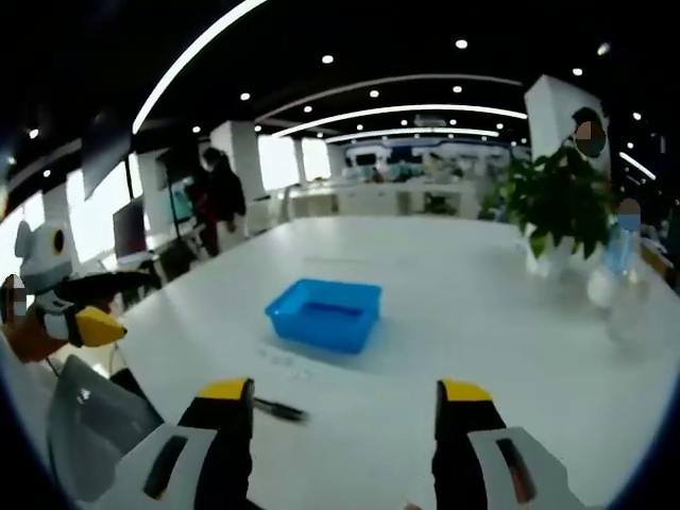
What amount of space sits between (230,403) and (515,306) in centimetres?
48.2

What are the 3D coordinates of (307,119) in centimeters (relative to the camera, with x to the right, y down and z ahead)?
(-79.1, -340.2, 419.3)

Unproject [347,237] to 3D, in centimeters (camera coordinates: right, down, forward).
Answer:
(2.0, -12.8, 85.7)

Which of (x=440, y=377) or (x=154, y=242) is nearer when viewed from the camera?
(x=440, y=377)

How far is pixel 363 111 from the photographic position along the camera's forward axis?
376.3 cm

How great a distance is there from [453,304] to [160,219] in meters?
4.35

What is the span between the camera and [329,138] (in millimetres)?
4787

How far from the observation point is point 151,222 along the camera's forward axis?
2.79 metres

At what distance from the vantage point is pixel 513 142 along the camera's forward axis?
11.557ft

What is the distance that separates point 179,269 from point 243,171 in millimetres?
2195

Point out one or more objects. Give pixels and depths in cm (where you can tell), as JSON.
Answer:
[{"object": "tweezers", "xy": [278, 408], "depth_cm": 23.8}, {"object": "clear bottle", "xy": [616, 267]}, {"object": "container", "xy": [324, 310], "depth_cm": 42.5}]

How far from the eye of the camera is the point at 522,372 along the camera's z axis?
21.9 cm

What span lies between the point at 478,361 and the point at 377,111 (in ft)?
15.92

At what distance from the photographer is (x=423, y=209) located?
4177mm

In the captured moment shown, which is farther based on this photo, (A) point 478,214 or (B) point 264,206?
(B) point 264,206

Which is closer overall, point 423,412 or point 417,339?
point 423,412

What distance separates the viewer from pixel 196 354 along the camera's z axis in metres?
0.33

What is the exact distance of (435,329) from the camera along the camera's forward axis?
0.34m
